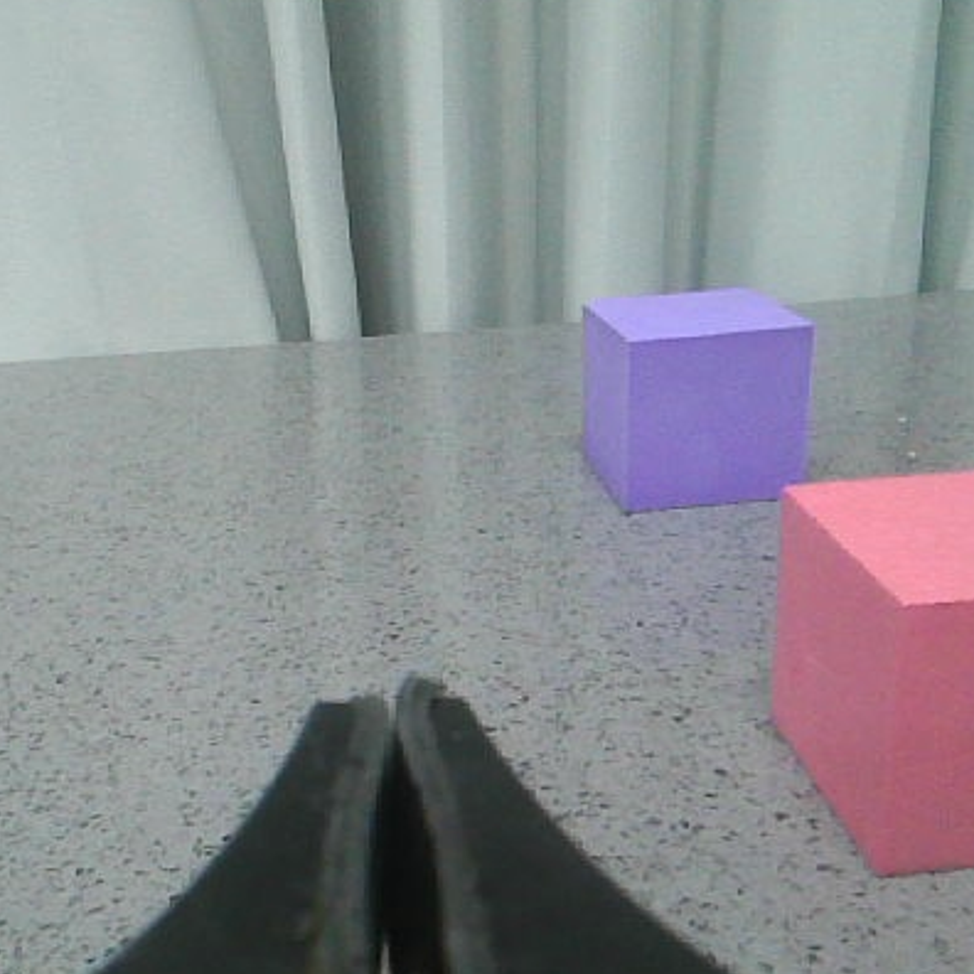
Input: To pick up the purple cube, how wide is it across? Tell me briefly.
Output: 0.076 m wide.
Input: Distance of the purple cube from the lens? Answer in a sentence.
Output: The camera is 0.388 m from the purple cube.
